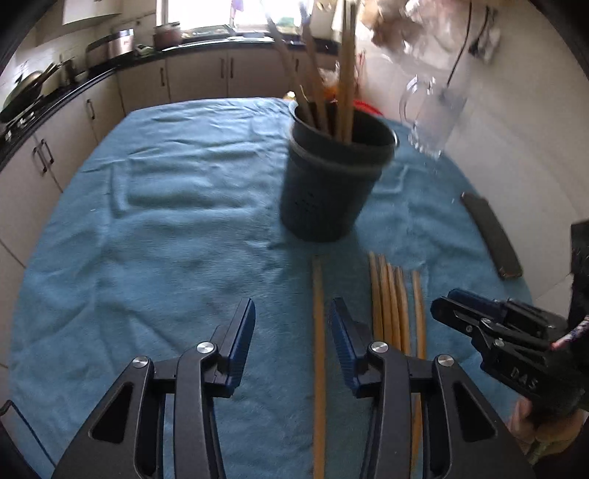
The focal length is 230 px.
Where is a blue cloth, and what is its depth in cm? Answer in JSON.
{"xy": [166, 228], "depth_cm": 18.7}
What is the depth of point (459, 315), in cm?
12.5
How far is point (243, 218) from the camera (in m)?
0.21
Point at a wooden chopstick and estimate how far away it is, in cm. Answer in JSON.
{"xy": [316, 263], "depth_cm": 18.9}
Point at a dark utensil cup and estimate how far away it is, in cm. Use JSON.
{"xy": [330, 177], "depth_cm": 14.2}
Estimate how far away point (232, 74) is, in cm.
100.0
